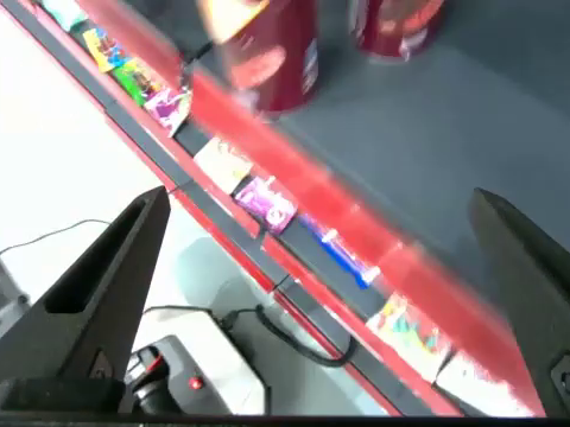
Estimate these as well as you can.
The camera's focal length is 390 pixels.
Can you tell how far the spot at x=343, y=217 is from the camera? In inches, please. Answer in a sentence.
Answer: Looking through the camera, the spot at x=343, y=217 is about 10.5 inches away.
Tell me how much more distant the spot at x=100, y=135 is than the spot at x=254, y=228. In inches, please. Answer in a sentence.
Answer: The extra depth of the spot at x=100, y=135 over the spot at x=254, y=228 is 26.8 inches.
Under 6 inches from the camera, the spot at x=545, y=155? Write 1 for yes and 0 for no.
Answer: 0
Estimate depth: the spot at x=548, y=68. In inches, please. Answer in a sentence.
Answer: From the viewpoint of this photo, the spot at x=548, y=68 is 11.3 inches away.
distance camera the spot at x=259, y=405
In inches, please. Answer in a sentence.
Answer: The spot at x=259, y=405 has a depth from the camera of 34.0 inches.
